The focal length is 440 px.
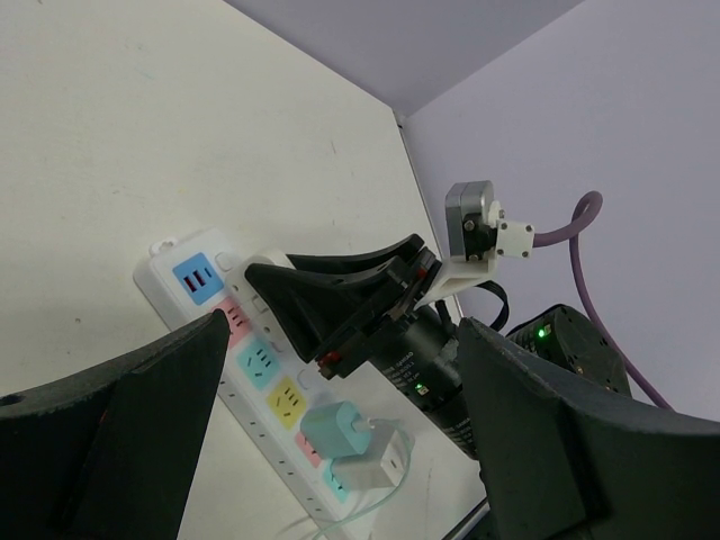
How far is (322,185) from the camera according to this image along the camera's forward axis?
0.580m

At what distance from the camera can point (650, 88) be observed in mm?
666

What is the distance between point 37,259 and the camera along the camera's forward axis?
288mm

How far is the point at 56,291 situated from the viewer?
0.290 m

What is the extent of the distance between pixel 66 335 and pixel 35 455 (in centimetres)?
26.6

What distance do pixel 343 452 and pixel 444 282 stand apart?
186 mm

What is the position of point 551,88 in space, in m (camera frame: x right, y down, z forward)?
(0.334, -0.319, 0.755)

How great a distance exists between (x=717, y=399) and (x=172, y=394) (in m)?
0.758

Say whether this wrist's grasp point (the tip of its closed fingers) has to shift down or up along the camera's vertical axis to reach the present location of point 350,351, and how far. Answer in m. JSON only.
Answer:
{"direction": "down", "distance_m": 0.033}

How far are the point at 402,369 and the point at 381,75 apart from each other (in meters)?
0.644

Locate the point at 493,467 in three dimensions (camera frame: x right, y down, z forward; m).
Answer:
(0.034, 0.049, 0.111)

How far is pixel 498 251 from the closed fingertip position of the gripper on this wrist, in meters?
0.121

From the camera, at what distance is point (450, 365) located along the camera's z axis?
0.917 feet

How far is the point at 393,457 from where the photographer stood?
360 millimetres

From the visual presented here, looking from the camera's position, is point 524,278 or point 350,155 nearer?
point 350,155

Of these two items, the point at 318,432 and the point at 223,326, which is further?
the point at 318,432

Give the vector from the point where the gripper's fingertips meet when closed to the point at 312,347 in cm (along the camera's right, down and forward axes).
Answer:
(-2.6, 3.4, 15.8)

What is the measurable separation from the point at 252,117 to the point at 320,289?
311mm

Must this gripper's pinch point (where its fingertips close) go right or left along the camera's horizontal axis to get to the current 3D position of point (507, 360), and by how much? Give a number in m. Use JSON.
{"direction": "right", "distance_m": 0.041}

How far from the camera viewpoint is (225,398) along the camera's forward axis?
0.352 metres

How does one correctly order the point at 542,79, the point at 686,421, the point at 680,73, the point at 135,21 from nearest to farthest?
the point at 686,421 < the point at 135,21 < the point at 680,73 < the point at 542,79

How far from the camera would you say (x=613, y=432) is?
0.059 metres

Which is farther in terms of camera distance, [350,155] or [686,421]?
[350,155]

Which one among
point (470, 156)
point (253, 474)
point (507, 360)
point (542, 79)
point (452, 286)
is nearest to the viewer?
point (507, 360)

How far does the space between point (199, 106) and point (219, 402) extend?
0.299 meters

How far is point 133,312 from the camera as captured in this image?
32.5 centimetres

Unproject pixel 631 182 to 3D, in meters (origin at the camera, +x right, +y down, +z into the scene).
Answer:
(0.425, -0.140, 0.678)
